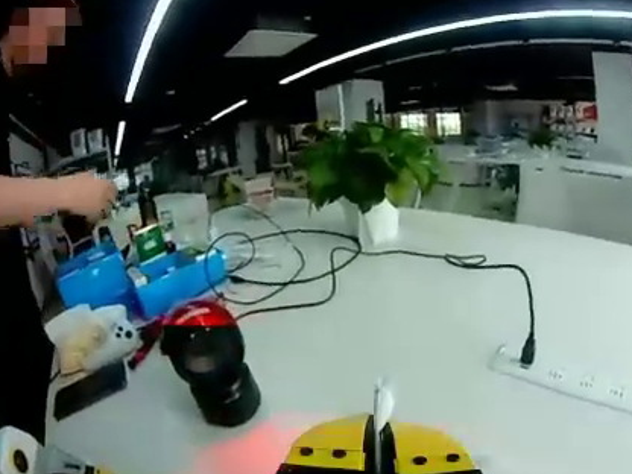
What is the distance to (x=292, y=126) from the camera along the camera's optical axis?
5.837 meters

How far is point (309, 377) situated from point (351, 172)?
473 mm

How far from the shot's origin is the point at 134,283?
59.5 cm

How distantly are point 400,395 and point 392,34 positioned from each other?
435.6 cm

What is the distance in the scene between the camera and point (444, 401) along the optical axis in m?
0.290

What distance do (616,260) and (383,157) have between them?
579 millimetres

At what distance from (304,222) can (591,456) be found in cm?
106.2

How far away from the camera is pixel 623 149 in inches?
117.29

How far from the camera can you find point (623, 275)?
1.350 ft

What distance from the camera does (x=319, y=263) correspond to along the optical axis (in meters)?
0.745

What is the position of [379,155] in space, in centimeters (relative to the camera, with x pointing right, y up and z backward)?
(13.1, 17.7, -67.2)

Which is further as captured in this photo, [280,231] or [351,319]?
[280,231]

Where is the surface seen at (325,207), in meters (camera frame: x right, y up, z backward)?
(0.040, 0.123, -1.342)

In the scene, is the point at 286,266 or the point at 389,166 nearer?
the point at 389,166

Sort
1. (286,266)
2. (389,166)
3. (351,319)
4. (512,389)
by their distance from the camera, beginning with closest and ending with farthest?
1. (512,389)
2. (351,319)
3. (389,166)
4. (286,266)

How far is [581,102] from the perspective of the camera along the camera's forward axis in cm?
356.5

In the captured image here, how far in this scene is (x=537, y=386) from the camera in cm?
26.6

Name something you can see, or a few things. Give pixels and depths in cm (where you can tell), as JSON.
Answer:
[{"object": "red glow", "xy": [245, 450], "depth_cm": 27.8}, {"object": "black barcode scanner", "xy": [208, 360], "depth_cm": 30.2}, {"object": "cable", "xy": [395, 252]}]
